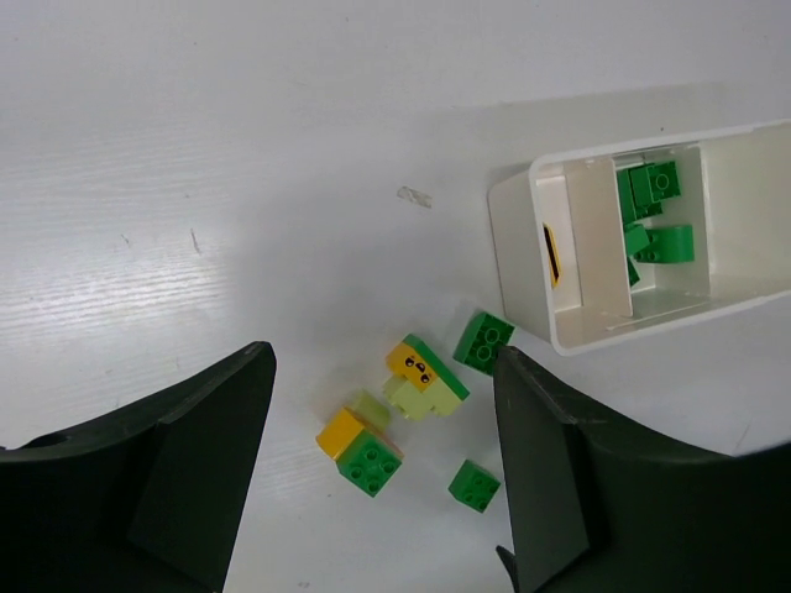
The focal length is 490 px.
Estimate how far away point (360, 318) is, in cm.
39.9
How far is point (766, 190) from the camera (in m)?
0.434
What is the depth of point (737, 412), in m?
0.522
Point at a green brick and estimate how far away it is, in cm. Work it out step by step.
Position in the image: (368, 463)
Edge pixels: (349, 447), (388, 479)
Span in the image = sqrt((388 - 349)**2 + (479 - 447)**2) = 50 px
Real span ~ 3.5 cm
Distance from the camera = focal length * real span / span in the image = 490 * 3.5 / 50 = 34.3 cm
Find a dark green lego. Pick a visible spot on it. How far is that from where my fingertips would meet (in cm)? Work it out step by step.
Where the fingertips would meet: pixel (375, 355), depth ~ 14.9 cm
Dark green lego: pixel (473, 487), depth ~ 42.1 cm
Ahead = object depth - fingertip depth = 42.1 - 14.9 = 27.2 cm
Right of the fingertips ~ 7.4 cm
Down from the fingertips ~ 14.5 cm
Straight-line distance = sqrt(ahead**2 + right**2 + down**2) = sqrt(27.2**2 + 7.4**2 + 14.5**2) = 31.7 cm
